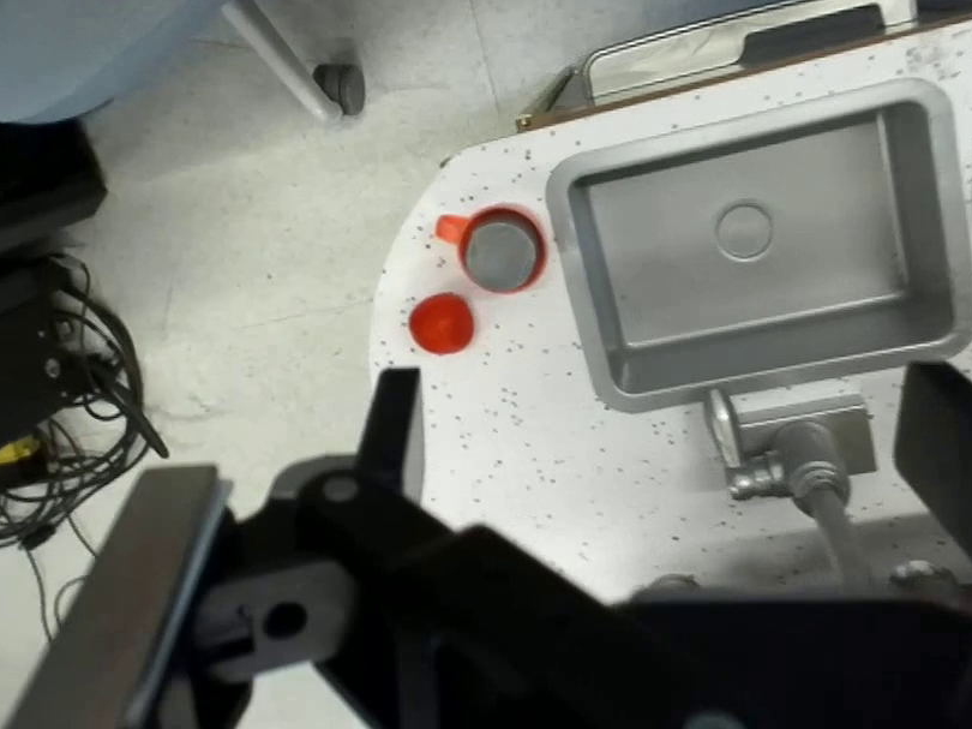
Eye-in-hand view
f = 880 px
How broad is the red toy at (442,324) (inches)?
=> Approx. 1.7 inches.
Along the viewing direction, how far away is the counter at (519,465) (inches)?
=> Approx. 25.6 inches.
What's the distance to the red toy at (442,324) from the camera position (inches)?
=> Approx. 23.3 inches.
